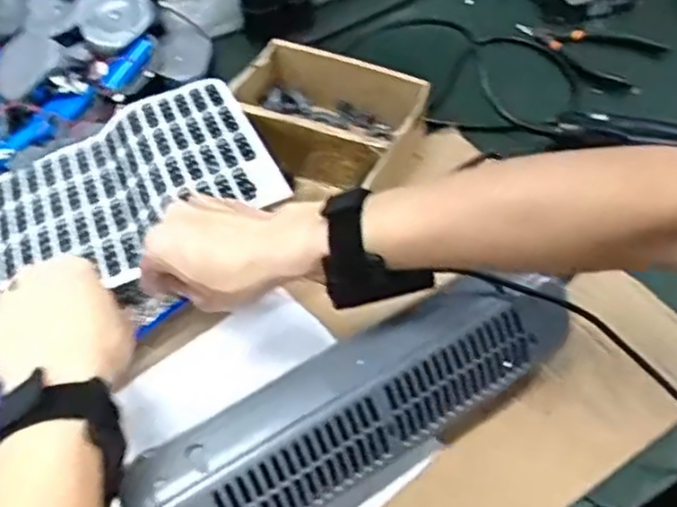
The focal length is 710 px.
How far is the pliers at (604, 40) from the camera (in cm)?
82.8
